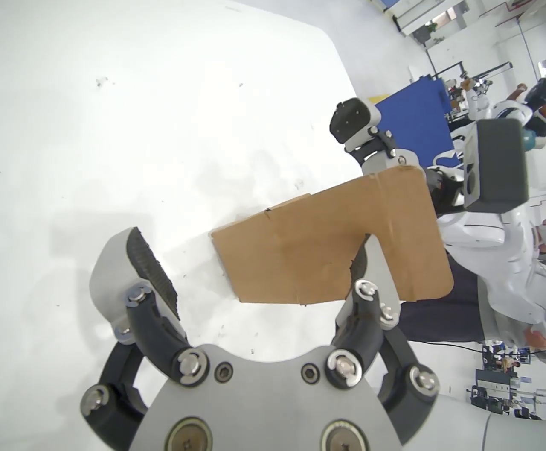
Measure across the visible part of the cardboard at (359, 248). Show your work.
Physical span: about 18.0 cm
Endpoints: (232, 286), (437, 226)
Span in pixels = sqrt((437 - 232)^2 + (286 - 226)^2) = 214 px
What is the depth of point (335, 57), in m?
0.517
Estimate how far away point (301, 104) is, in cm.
37.6
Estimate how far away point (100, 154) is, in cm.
16.6
